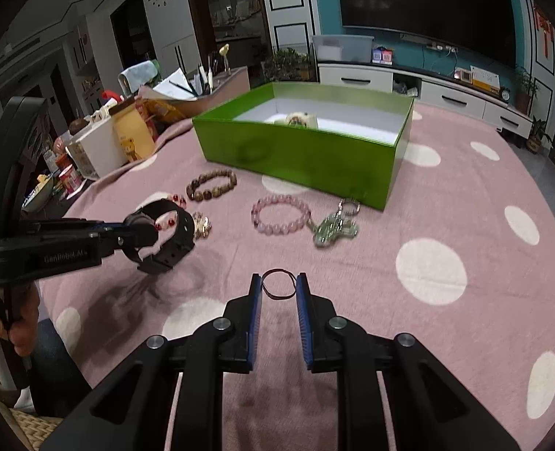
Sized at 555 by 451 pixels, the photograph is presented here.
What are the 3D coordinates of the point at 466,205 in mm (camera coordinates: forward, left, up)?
(195, -221, 22)

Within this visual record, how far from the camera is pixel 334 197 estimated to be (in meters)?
0.235

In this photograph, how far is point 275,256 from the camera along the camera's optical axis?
7.62 inches

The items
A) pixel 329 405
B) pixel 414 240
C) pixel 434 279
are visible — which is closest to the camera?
pixel 329 405

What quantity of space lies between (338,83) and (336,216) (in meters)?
1.773

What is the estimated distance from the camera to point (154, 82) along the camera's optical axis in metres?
0.535

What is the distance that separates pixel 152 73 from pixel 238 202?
640 millimetres

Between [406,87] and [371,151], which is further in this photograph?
[406,87]

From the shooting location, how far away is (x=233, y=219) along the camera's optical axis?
0.233m

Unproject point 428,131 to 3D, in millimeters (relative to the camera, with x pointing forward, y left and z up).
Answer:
(329, -284, 178)

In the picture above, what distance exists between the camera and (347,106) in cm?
33.9

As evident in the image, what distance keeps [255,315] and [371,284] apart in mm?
113

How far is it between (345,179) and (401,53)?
204.9 centimetres

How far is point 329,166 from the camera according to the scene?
21.2cm

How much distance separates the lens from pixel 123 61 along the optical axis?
7.375 feet

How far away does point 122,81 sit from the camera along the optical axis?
42.7cm

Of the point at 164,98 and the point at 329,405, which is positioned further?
the point at 164,98
